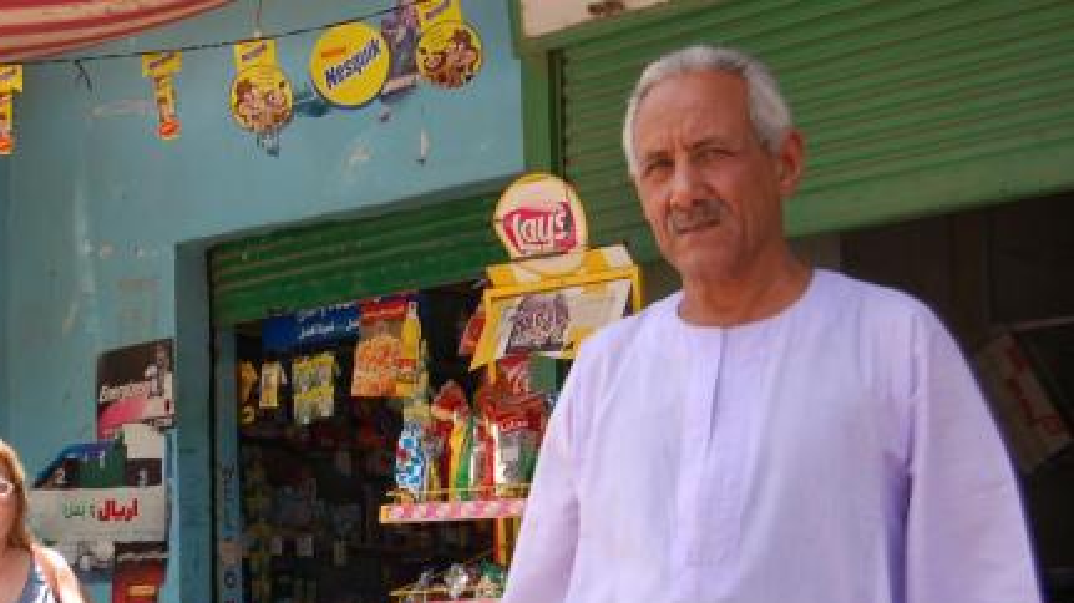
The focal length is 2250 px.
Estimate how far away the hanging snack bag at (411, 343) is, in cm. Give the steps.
Edges: (415, 300), (410, 399)
Physical size ≈ 32.9 cm
Size in pixels = √((415 − 410)² + (399 − 300)²) = 99 px
Distance from the camera = focal length × physical size / size in pixels = 2250 × 32.9 / 99 = 747.7 cm
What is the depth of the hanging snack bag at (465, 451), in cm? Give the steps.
Edges: (467, 414), (464, 500)
Physical size ≈ 23.6 cm
Size in pixels = √((467 − 464)² + (500 − 414)²) = 86 px
Distance from the camera = focal length × physical size / size in pixels = 2250 × 23.6 / 86 = 617.4 cm
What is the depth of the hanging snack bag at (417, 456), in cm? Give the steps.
Edges: (414, 401), (414, 501)
Physical size ≈ 28.4 cm
Size in pixels = 501 − 401 = 100 px
Distance from the camera = focal length × physical size / size in pixels = 2250 × 28.4 / 100 = 639.0 cm
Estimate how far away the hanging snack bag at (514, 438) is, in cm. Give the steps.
Edges: (526, 393), (501, 494)
Physical size ≈ 27.9 cm
Size in pixels = √((526 − 501)² + (494 − 393)²) = 104 px
Distance from the camera = focal length × physical size / size in pixels = 2250 × 27.9 / 104 = 603.6 cm
